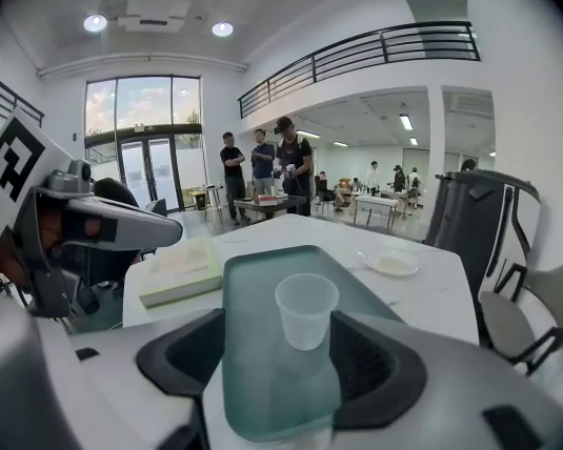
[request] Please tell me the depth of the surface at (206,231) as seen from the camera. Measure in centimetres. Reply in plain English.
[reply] The camera is 301 cm from the surface at (206,231).
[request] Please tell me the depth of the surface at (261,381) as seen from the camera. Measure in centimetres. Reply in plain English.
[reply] The camera is 13 cm from the surface at (261,381).
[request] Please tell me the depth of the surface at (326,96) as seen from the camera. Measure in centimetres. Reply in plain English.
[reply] The camera is 262 cm from the surface at (326,96).
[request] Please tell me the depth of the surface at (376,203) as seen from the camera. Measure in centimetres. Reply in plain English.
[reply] The camera is 261 cm from the surface at (376,203).
